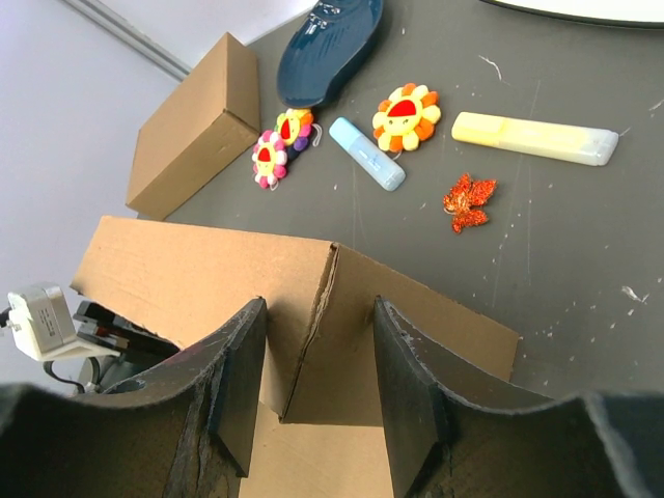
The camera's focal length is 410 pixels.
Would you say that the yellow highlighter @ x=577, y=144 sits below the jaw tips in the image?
No.
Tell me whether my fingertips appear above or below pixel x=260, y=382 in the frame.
In the frame, the fingertips are above pixel x=260, y=382.
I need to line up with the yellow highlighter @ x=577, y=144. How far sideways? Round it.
16 centimeters right, approximately.
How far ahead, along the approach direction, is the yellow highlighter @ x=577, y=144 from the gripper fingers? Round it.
The yellow highlighter @ x=577, y=144: 14 centimeters.
